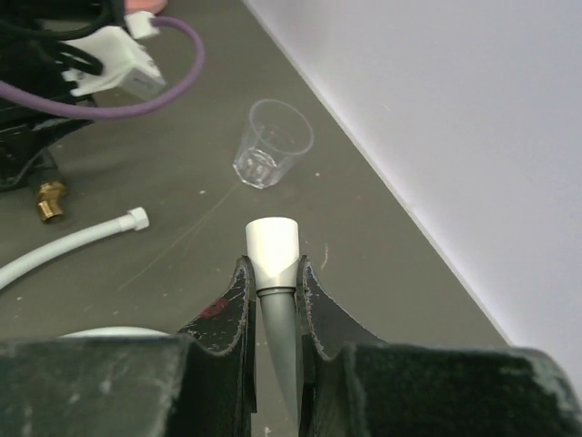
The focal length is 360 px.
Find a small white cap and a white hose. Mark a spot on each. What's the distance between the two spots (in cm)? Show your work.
Small white cap: at (274, 236), depth ≈ 14.1 cm
White hose: at (134, 220), depth ≈ 36.8 cm
Difference in the image plane ≈ 15.6 cm
Depth difference = 36.8 − 14.1 = 22.7 cm
Distance = √(difference in the image plane² + depth difference²) = √(15.6² + 22.7²) = 27.5 cm
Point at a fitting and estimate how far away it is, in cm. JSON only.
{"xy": [49, 195], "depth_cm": 32.9}
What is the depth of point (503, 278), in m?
0.567
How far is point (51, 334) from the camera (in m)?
0.305
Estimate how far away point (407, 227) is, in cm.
58.6
